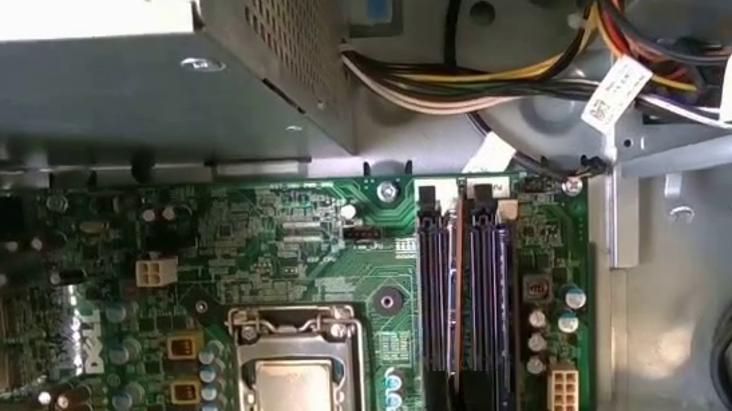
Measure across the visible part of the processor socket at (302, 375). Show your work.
Physical size ≈ 4.9 cm
Endpoints: (240, 383), (362, 369)
Size in the image = √((362 - 240)² + (383 - 369)²) = 123 px
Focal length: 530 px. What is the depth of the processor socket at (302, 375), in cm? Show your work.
Distance = focal length × physical size / size in the image = 530 × 4.9 / 123 = 21.1 cm
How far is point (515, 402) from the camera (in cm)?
20.3
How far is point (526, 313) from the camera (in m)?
0.203
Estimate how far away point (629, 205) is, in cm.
21.2
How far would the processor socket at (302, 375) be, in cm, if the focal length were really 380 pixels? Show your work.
Distance = focal length × physical size / size in the image = 380 × 4.9 / 123 = 15.1 cm
